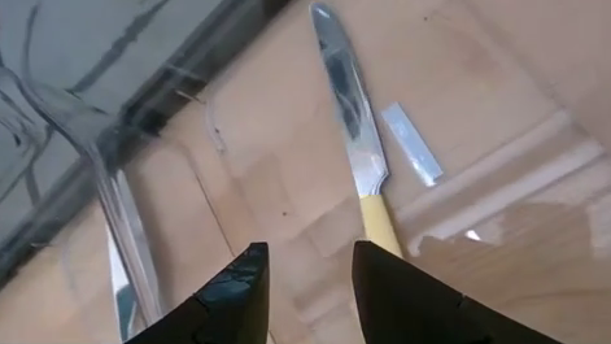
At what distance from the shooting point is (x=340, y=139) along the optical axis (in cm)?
21.2

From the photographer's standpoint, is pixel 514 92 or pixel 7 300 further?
pixel 7 300

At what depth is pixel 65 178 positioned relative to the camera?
0.289 metres

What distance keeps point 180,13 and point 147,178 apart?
0.105 metres

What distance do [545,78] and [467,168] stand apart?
0.147 feet

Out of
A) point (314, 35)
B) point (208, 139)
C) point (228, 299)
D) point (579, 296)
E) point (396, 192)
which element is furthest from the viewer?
point (208, 139)

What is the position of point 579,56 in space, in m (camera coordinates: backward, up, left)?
(-0.171, 0.044, -0.104)

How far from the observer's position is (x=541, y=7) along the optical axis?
0.180m

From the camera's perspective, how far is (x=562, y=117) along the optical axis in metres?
0.171

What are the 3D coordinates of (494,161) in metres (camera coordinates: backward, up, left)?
(-0.179, 0.004, -0.077)

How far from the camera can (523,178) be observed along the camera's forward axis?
0.174m

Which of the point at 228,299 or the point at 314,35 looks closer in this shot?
the point at 228,299

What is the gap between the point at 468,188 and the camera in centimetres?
18.2

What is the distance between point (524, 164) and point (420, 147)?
0.041 metres

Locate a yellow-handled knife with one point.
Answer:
(352, 118)

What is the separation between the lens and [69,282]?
298 millimetres

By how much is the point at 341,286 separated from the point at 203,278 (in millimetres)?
87

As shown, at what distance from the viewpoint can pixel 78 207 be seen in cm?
29.8
